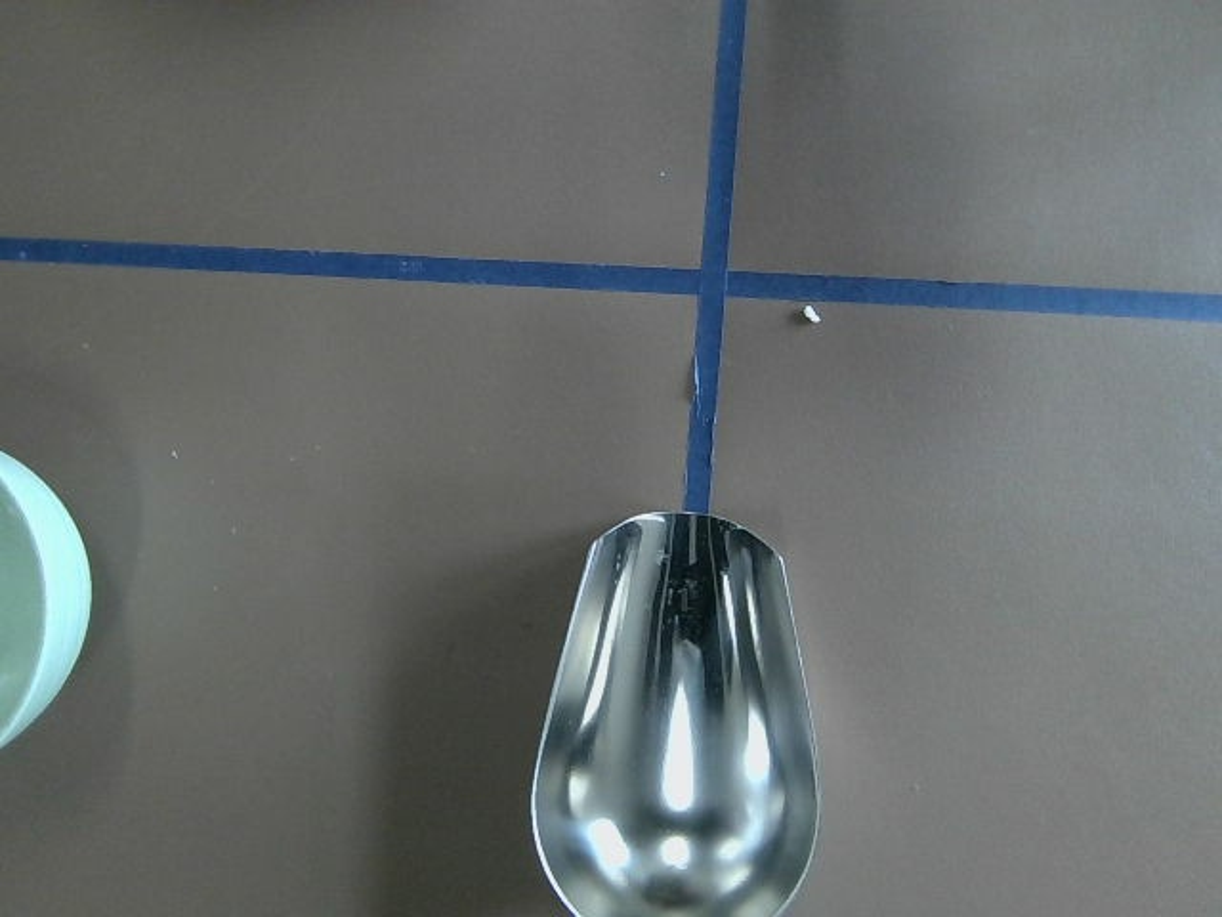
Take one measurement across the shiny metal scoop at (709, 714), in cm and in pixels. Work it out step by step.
Real size ≈ 9.3 cm
Edges: (548, 714), (808, 714)
Size in the image = 808 - 548 = 260 px
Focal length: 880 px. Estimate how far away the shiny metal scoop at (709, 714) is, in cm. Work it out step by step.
Depth = focal length × real size / size in the image = 880 × 9.3 / 260 = 31.5 cm
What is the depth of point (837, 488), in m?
0.336
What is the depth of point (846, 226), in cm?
33.8
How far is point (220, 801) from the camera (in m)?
0.356
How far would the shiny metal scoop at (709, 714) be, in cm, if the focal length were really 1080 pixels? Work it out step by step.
Depth = focal length × real size / size in the image = 1080 × 9.3 / 260 = 38.6 cm
